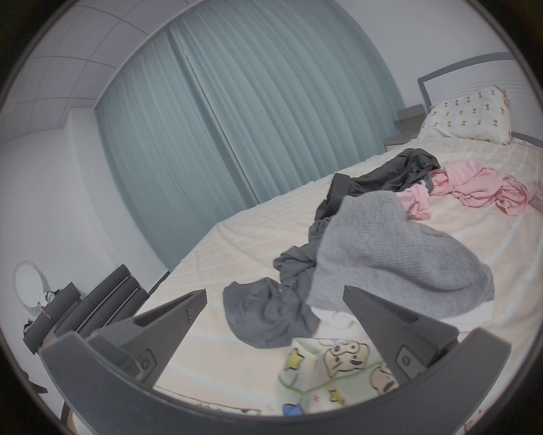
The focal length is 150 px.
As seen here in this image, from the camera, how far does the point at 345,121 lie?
100.8 centimetres

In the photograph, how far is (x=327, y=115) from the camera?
3.304 feet

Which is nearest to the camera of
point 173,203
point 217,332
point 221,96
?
point 217,332

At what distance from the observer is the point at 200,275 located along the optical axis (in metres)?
0.445

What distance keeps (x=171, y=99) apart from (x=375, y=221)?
179.0 centimetres

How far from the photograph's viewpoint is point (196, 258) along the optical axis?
617 millimetres

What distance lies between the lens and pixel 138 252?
1.459 meters

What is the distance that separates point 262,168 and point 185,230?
3.685ft

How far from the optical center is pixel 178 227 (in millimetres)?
1531

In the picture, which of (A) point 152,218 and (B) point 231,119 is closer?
(B) point 231,119

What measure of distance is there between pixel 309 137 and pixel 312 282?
1198mm

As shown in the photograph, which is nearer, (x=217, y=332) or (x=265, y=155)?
(x=217, y=332)

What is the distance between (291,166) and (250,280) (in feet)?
3.493

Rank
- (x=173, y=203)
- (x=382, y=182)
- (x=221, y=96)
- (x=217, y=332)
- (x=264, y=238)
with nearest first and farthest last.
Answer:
(x=217, y=332) < (x=382, y=182) < (x=264, y=238) < (x=221, y=96) < (x=173, y=203)

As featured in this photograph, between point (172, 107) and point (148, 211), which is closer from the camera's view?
point (172, 107)

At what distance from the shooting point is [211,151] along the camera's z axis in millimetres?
1191

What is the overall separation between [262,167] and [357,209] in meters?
1.128

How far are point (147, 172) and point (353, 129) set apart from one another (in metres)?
2.111

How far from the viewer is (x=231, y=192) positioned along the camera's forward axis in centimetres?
131.6

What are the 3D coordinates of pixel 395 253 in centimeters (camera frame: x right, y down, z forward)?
(12.1, 3.4, 11.4)

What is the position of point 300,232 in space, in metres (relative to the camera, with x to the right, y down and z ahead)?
(0.080, 0.041, 0.396)

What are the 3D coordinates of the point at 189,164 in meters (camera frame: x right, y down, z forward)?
(-0.789, -0.506, 1.252)

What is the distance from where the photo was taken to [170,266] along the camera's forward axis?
178.6 centimetres
